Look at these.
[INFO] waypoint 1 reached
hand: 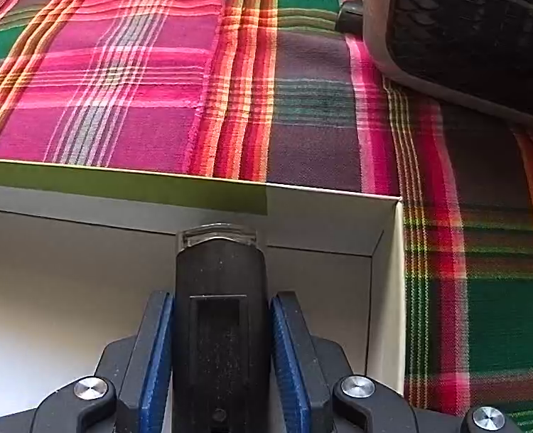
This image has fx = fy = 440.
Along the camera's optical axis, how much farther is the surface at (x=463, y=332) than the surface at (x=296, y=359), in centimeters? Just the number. 4.3
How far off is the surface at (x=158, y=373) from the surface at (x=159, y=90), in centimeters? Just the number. 14.3
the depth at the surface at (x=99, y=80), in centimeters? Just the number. 19.9
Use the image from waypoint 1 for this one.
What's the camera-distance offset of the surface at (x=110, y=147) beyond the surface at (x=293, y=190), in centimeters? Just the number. 5.3
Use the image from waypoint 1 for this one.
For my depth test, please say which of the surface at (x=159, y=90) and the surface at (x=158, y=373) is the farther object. surface at (x=159, y=90)
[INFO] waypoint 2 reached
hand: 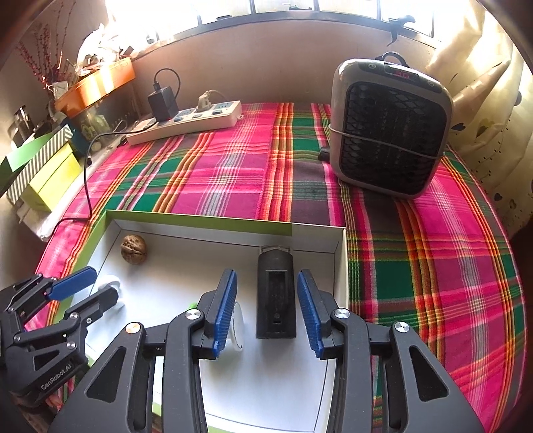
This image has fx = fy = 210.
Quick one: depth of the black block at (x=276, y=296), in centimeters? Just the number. 12.3
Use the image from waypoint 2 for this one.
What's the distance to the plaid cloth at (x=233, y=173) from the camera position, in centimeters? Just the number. 23.6
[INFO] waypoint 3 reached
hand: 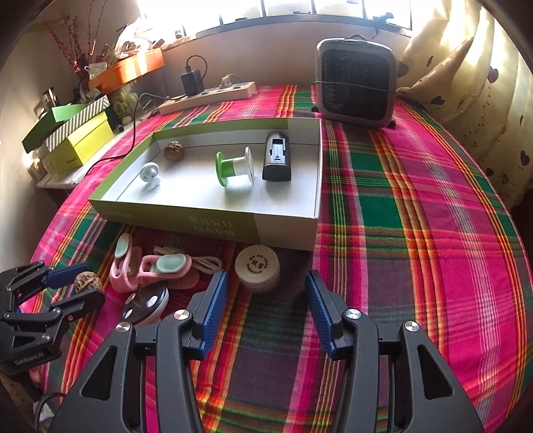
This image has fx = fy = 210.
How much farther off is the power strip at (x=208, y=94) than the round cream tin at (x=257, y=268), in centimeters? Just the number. 27.9
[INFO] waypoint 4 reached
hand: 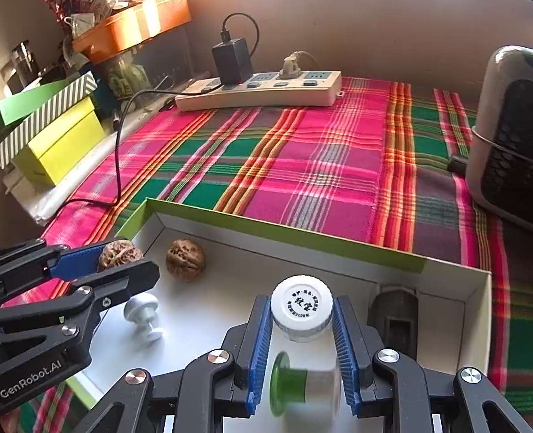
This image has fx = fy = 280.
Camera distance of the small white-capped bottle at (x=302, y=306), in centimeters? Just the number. 10.9
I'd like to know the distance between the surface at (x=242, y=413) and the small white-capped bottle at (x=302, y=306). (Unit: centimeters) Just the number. 5.4
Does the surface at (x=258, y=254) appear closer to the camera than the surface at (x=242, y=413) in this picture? no
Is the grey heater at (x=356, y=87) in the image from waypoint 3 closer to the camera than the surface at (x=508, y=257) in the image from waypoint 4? no
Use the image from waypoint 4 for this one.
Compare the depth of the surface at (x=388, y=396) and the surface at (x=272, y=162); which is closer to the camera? surface at (x=388, y=396)
